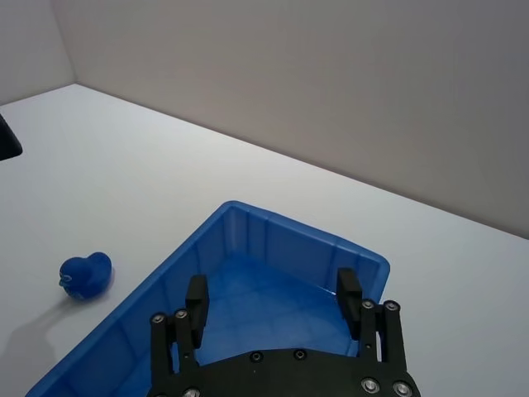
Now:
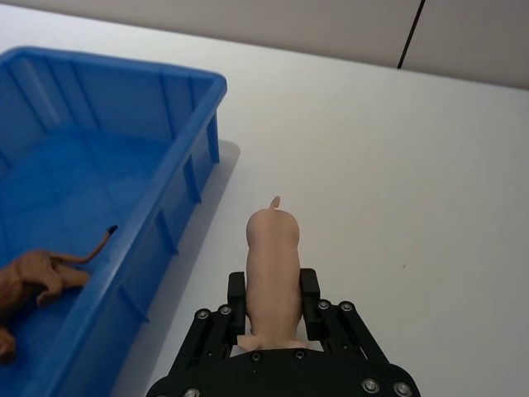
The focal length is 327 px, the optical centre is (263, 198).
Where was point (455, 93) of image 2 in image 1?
out of view
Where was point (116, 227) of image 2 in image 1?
hidden
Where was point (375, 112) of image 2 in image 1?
[509, 291]
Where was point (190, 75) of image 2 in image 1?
[360, 254]
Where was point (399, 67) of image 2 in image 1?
out of view
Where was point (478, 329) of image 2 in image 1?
out of view
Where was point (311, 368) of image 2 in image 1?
on the gripper
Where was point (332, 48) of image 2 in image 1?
[464, 208]
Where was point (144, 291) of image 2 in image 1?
out of view
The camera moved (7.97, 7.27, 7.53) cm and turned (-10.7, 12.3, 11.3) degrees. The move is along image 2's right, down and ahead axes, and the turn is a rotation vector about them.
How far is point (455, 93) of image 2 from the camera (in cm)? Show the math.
In image 1: out of view, so can't triangulate
Estimated depth ≈ 36.9 cm
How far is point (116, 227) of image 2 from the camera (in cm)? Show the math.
In image 1: hidden, so can't triangulate
Estimated depth ≈ 22.9 cm
